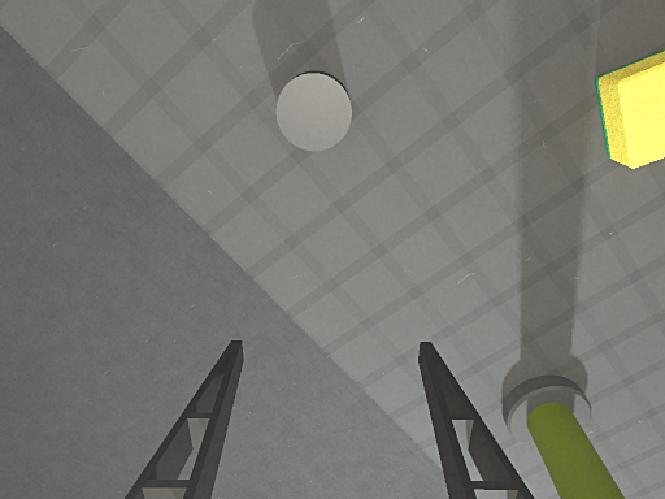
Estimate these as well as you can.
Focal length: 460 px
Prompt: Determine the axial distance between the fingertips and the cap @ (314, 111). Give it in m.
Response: 0.279m in the pointing direction.

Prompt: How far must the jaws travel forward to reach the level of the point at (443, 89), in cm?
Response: The point at (443, 89): 30.7cm.

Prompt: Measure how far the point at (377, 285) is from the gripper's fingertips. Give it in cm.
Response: The fingertips are 34.7cm from the point at (377, 285).

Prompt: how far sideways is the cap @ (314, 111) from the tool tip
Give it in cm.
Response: My estimate is 1.3cm left.

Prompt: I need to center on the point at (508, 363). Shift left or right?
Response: Right, judging by the image.

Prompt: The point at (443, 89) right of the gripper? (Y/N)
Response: Y

